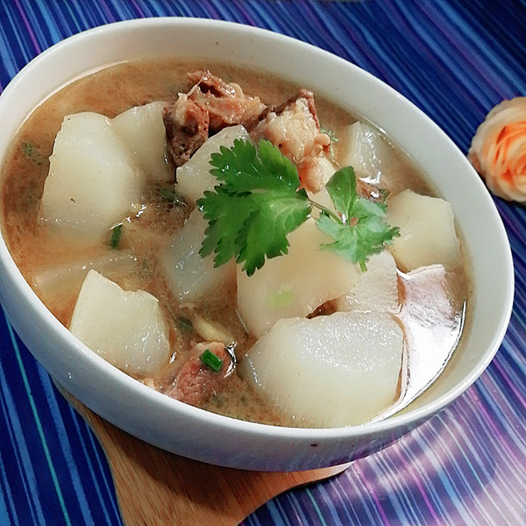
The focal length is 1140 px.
The overall length of the green herb garnish at (281, 209) works out to 71 mm.
The green herb garnish at (281, 209) is roughly 43 mm across.
The camera sees the white daikon chunk at (329, 366) at a depth of 390 mm.
The 3D distance between the white daikon chunk at (329, 366) and the wooden serving tray at (184, 481) comes to 67 mm.
